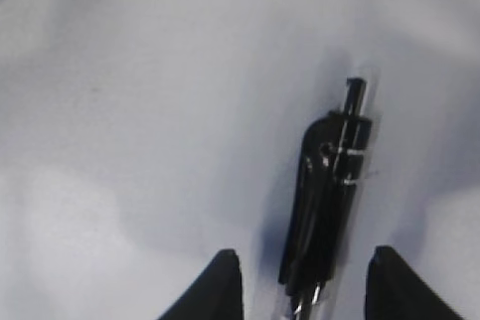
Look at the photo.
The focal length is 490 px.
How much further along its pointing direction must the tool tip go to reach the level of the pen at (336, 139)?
8 mm

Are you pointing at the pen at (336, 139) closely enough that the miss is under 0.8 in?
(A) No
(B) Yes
(A) No

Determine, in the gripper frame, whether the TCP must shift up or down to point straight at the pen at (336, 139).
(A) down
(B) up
(B) up

